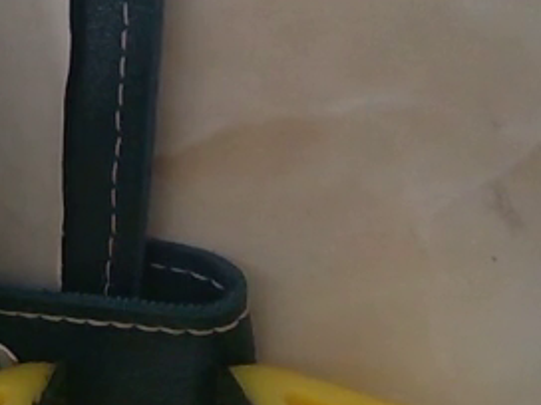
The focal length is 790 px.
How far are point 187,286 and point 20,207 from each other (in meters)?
0.023

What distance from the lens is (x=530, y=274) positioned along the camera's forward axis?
8.8 centimetres

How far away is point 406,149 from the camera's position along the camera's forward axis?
0.086 m

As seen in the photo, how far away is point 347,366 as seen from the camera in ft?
0.312

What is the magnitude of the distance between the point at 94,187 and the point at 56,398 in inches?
0.95

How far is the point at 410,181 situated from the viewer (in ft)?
0.286

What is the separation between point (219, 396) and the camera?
0.093 meters

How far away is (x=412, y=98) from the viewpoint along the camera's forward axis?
8.4 cm

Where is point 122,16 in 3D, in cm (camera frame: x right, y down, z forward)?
(-1.6, -2.1, 8.5)

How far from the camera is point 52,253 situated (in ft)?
0.313

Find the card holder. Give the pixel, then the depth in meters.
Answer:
(116,80), 0.087 meters

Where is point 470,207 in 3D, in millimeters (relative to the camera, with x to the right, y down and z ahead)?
(21, 0, 87)

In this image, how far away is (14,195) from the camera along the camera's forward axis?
9.4cm

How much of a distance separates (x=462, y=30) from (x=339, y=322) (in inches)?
1.39

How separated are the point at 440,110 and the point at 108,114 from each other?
0.036 meters
